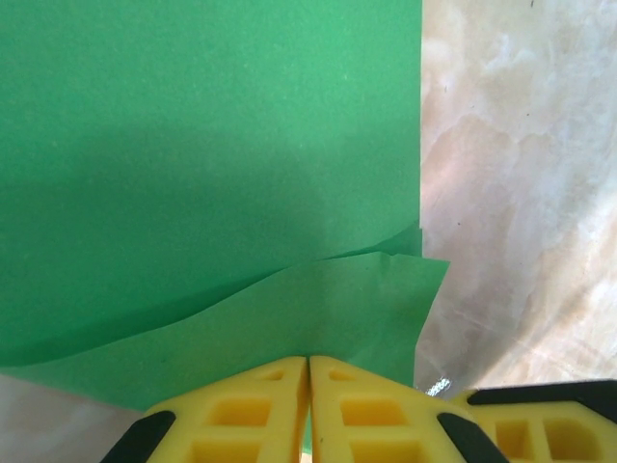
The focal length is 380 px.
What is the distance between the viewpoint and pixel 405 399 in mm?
69

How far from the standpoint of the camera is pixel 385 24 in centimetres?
8.0

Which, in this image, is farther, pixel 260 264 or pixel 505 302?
pixel 505 302

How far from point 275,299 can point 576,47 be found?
12.7 centimetres

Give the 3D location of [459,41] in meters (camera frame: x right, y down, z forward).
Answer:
(0.039, -0.048, 0.093)

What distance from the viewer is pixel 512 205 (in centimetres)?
12.5

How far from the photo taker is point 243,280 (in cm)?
7.7

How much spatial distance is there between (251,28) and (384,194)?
0.047 m

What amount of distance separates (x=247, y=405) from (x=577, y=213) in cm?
15.2

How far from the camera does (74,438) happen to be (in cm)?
6.8

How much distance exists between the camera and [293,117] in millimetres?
74

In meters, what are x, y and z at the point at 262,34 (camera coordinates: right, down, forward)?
(-0.007, -0.035, 0.067)

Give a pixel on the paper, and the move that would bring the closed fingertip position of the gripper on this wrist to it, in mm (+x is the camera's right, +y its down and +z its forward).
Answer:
[193, 146], offset (-19, -49, -29)

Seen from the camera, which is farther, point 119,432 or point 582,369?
point 582,369

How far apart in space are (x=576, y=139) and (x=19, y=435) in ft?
0.583

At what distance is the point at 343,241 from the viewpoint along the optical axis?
0.292 ft

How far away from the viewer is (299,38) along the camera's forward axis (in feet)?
0.230

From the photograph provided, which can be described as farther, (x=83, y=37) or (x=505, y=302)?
(x=505, y=302)
